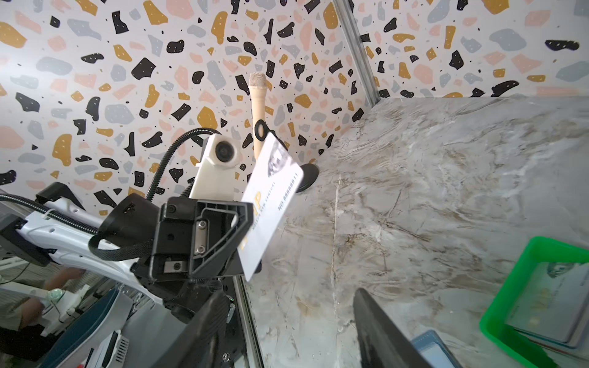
Would you say the green tray at [532, 355] is left or right of the gripper? Answer in a sentence.
Relative to the gripper, the green tray at [532, 355] is on the right.
tcp to the green tray at [532, 355] along the approach axis, how far
Answer in a sentence.
The forward distance from the fingertips along the gripper's pointing direction to the green tray at [532, 355] is 0.056 m.
Before grasping, in my camera's picture, do I need to go up or down to point straight at the green tray at [532, 355]? Answer in a sentence.
In the wrist camera frame, the gripper points at the green tray at [532, 355] by going down.
